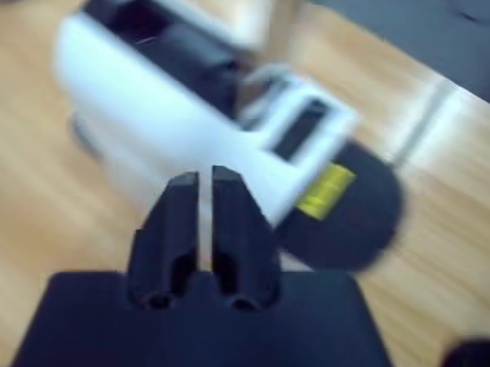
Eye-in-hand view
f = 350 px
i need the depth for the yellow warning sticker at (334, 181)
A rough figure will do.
I'd say 25 centimeters.
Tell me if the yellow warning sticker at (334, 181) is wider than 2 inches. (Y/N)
N
